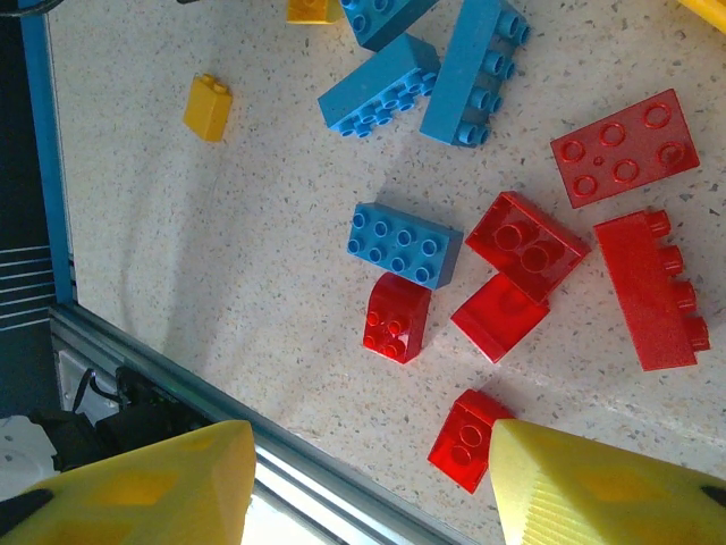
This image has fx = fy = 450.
Seen from the camera, is the motion right or left when the hand shifts sideways from where the yellow brick located at (210,99) is to where the blue brick located at (488,34) is?
right

Put a dot at the midpoint of the yellow brick located at (210,99) and the blue brick located at (488,34): is the yellow brick located at (210,99) to the dot's left or right?
left

